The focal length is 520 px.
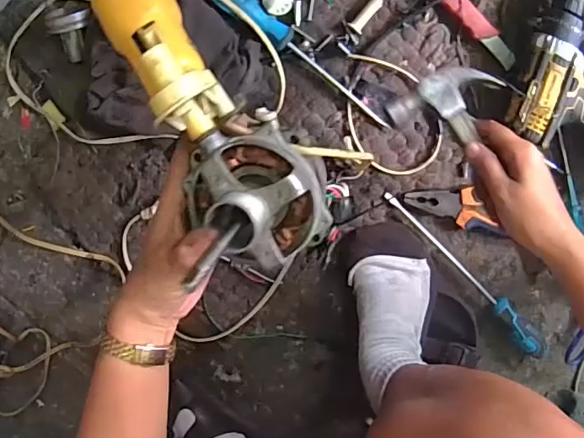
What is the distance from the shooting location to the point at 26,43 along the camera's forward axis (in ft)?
1.761

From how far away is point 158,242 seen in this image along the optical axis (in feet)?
1.068

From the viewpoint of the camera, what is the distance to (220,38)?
0.483 metres

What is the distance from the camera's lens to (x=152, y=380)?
34.5 centimetres

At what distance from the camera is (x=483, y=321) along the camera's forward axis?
626 millimetres

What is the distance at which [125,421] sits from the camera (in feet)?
1.084

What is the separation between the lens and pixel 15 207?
2.008 feet

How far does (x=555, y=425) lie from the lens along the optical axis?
0.656 feet
